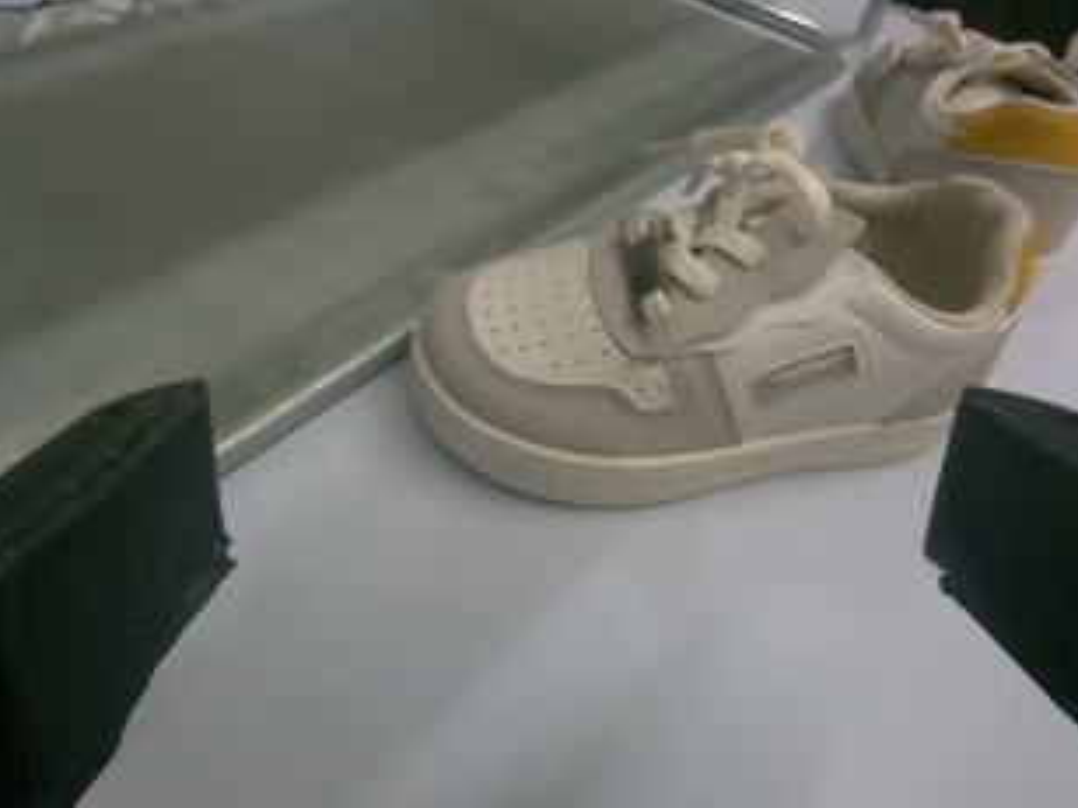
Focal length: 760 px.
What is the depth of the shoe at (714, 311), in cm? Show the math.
True size ~ 15.4 cm
Endpoints: (410, 368), (1033, 253)
Size in pixels = sqrt((1033 - 410)**2 + (368 - 253)**2) = 634 px
Distance from the camera = focal length * true size / size in pixels = 760 * 15.4 / 634 = 18.5 cm
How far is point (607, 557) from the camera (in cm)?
18.9
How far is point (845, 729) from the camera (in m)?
0.165
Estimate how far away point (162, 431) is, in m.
0.079
